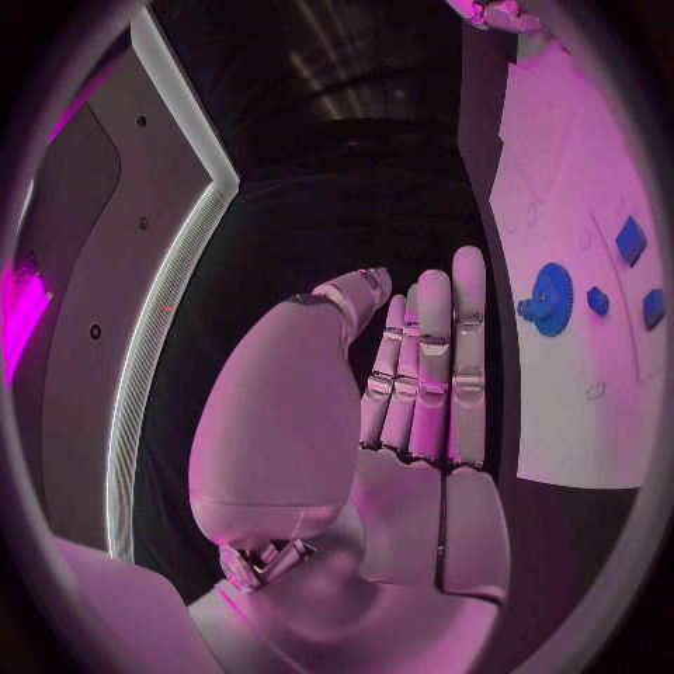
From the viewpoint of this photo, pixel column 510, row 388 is 22 cm away.
